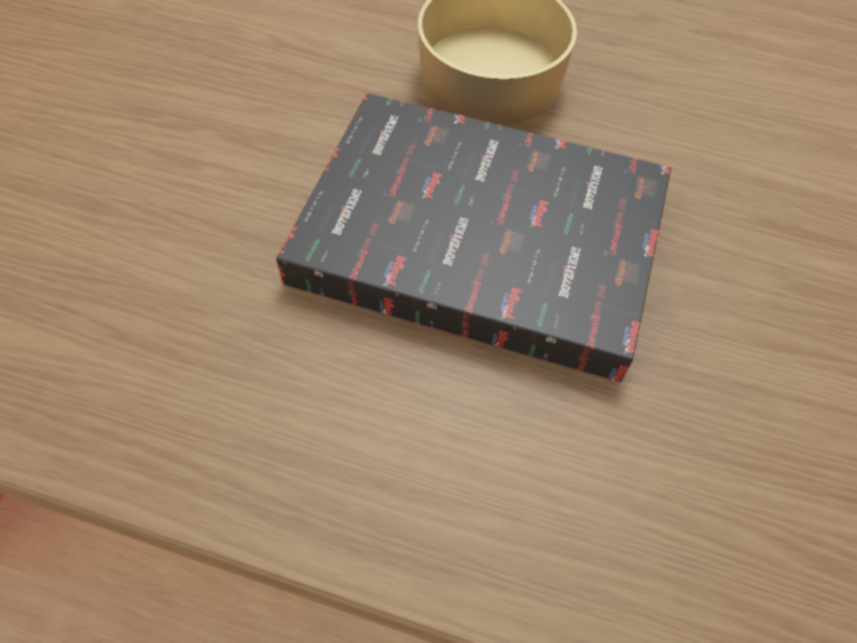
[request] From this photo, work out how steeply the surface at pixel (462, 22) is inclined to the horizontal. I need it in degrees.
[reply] About 83°
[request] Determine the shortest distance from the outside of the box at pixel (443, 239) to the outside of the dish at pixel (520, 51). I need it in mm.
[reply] About 21mm
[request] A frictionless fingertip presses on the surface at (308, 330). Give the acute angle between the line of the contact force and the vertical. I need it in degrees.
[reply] About 0°
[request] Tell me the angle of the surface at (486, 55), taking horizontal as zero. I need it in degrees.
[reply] About 0°
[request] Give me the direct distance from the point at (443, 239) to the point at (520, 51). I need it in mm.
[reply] About 203mm
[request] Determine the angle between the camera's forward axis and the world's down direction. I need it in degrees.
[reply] About 32°
